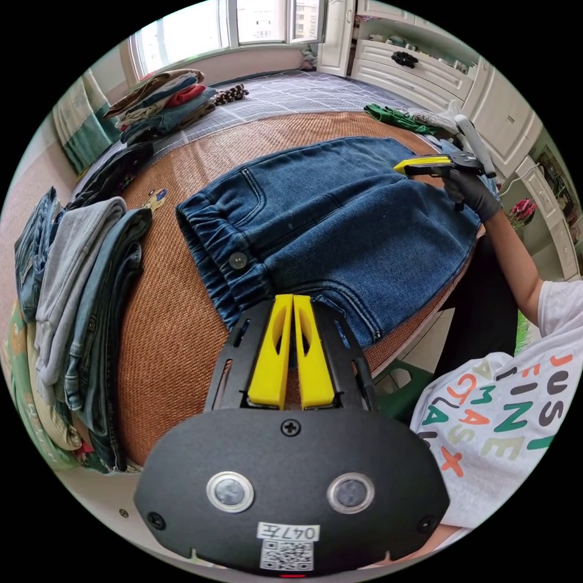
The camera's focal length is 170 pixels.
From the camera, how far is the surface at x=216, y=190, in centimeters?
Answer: 26.3 cm.
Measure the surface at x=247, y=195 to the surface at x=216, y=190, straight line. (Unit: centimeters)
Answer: 6.1 cm.
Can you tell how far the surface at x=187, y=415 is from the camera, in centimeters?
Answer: 19.0 cm.
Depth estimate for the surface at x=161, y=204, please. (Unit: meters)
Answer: 0.312 m.
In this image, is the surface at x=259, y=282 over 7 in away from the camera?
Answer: Yes.
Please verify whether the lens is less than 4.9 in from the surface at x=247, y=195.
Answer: No.
